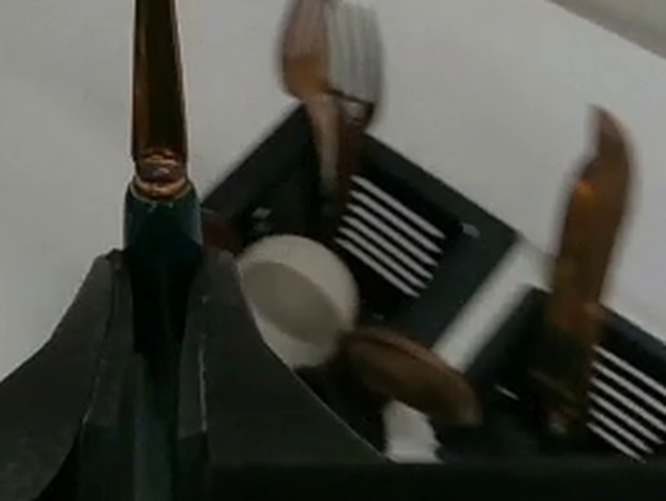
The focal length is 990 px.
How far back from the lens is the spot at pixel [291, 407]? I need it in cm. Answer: around 8.9cm
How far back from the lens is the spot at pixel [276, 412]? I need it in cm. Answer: around 8.8cm
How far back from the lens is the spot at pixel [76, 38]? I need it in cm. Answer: around 59.0cm
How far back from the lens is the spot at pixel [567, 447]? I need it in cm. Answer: around 39.7cm
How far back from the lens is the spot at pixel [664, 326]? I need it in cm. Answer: around 51.8cm
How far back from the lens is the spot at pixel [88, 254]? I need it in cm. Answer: around 52.4cm
